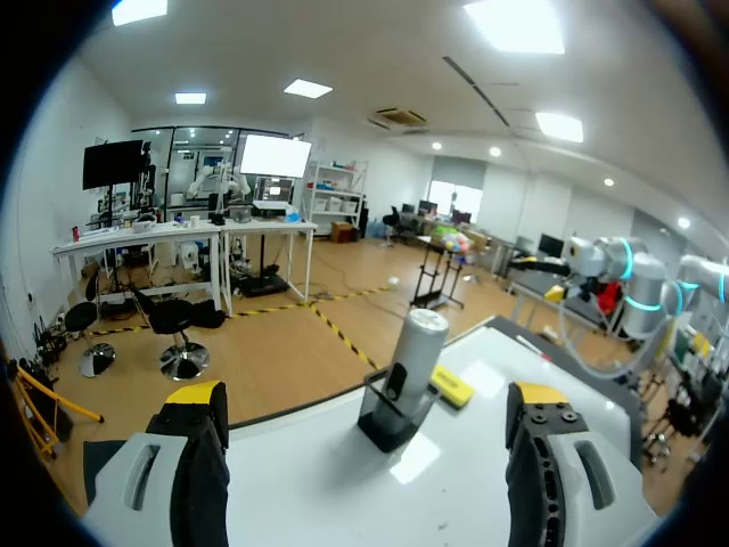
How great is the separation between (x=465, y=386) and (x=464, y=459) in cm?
14.7

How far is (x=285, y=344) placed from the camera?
63.27 inches

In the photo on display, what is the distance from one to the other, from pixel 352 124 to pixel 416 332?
5255mm

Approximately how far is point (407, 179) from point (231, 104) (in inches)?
169.80

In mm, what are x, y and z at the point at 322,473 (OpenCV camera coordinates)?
(-59, 239, 226)

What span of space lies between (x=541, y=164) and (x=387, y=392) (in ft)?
16.280

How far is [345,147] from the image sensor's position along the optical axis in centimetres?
444.8

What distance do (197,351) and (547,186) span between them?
5.532 metres

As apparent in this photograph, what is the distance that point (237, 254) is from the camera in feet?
8.629

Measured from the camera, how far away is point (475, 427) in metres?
0.324

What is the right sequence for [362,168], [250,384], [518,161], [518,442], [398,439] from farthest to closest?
[362,168], [518,161], [250,384], [398,439], [518,442]

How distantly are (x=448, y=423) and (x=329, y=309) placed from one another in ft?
6.354

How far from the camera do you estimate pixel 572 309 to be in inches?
44.57

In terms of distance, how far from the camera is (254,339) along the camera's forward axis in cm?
158.0

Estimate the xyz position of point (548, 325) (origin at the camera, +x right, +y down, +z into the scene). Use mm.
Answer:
(2447, 599, 2616)

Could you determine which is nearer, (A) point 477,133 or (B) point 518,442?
(B) point 518,442

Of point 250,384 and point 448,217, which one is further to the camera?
point 448,217

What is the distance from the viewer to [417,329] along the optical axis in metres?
0.229

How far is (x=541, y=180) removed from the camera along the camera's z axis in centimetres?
351.6

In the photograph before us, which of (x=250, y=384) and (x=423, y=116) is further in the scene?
(x=423, y=116)

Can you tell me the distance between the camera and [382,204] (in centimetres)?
543.0

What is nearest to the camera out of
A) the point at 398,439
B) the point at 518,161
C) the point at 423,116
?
the point at 398,439

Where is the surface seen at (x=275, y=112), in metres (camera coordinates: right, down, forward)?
(-1.916, -3.421, 3.707)
